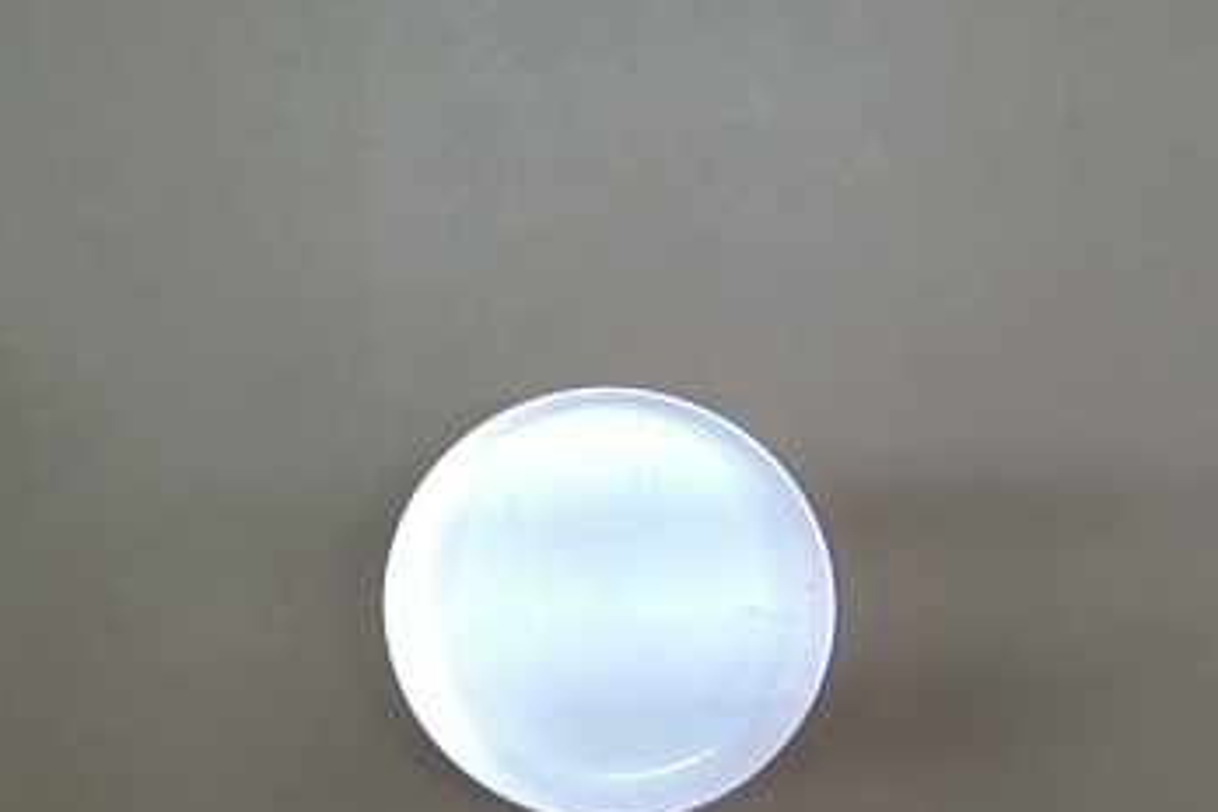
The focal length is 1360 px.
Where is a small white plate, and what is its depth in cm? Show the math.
Pixel: (607, 568)
Edges: (386, 605), (834, 605)
Size in the image = 834 - 386 = 448 px
Physical size ≈ 18.5 cm
Distance from the camera = focal length · physical size / size in the image = 1360 · 18.5 / 448 = 56.2 cm
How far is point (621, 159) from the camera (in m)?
0.540
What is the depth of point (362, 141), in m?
0.535
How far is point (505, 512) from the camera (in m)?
0.564
